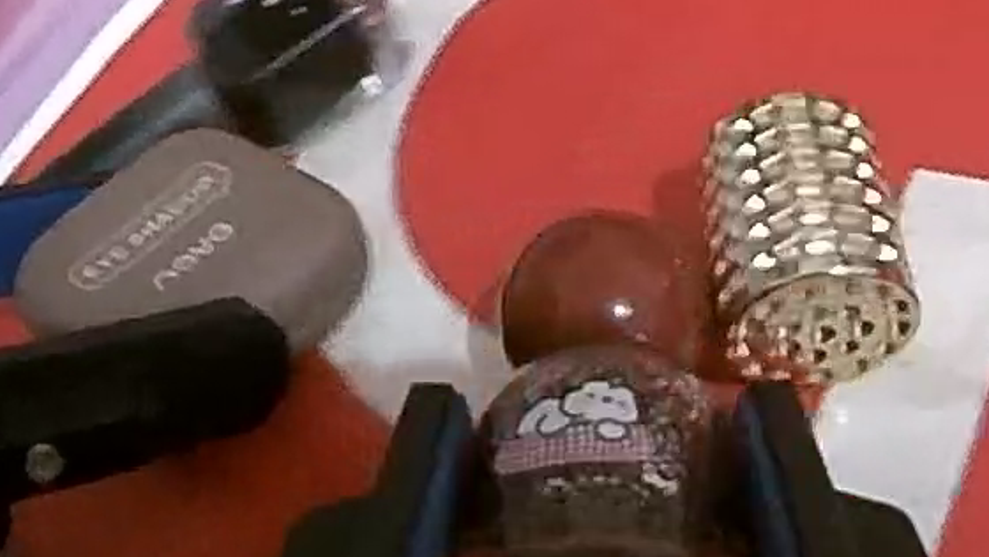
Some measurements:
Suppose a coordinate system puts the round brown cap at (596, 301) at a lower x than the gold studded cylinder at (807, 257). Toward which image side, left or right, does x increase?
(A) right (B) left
A

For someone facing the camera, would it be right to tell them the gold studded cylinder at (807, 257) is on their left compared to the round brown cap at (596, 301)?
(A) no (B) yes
B

